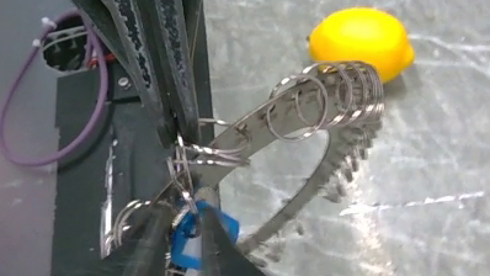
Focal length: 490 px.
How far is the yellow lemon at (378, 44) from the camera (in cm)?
41.7
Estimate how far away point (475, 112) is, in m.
0.418
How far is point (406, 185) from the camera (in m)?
0.401
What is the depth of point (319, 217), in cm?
40.4
